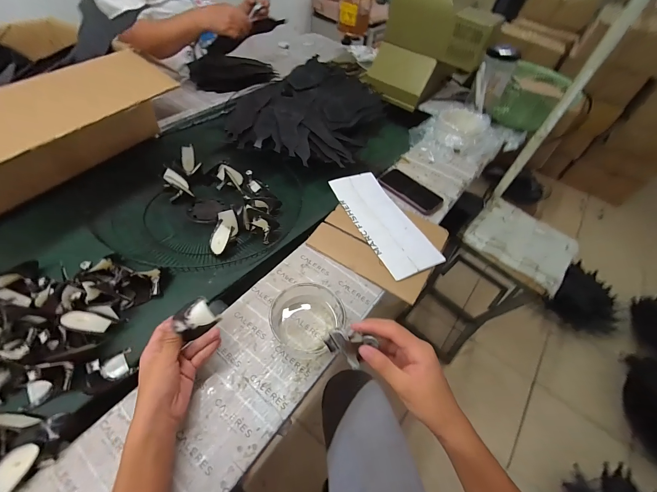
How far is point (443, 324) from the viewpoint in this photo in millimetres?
1421

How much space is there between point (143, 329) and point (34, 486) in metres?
0.210

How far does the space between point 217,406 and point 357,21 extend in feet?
4.497

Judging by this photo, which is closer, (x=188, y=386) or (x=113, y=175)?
(x=188, y=386)

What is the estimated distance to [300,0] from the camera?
208.7cm

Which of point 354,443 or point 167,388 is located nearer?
point 167,388

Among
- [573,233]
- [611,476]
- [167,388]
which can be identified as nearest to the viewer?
[167,388]

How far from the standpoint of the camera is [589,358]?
1.359 meters

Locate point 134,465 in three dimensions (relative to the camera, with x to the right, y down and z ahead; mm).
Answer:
(-217, 245, 318)

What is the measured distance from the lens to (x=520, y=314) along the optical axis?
61.96 inches

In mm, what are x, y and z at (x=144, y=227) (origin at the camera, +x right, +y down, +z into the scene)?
(-391, -39, 611)

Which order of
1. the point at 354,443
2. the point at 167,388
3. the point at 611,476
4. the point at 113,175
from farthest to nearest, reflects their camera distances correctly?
the point at 611,476 > the point at 113,175 > the point at 354,443 > the point at 167,388

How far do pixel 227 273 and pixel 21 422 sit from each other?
0.338m

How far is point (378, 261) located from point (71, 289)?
21.27 inches

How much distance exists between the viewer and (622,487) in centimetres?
105.0

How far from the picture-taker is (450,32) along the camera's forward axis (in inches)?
35.85

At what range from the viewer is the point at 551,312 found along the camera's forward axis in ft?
4.861

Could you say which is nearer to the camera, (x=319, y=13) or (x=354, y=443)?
(x=354, y=443)

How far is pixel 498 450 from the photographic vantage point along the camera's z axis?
1.197 m

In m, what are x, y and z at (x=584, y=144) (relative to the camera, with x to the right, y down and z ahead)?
(1.780, -0.702, 2.063)

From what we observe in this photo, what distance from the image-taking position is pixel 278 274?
0.562m

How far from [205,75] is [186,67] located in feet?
0.227

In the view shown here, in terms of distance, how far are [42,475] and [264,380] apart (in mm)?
282
